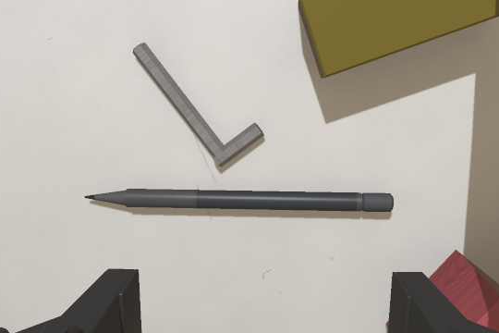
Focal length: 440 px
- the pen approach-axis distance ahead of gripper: 5.4 cm
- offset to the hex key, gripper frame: left 2.8 cm, up 4.8 cm, forward 5.7 cm
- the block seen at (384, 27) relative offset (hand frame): right 3.9 cm, up 7.8 cm, forward 3.7 cm
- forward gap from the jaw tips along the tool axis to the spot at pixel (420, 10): 3.7 cm
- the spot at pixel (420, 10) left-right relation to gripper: right
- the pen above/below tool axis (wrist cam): up 1.4 cm
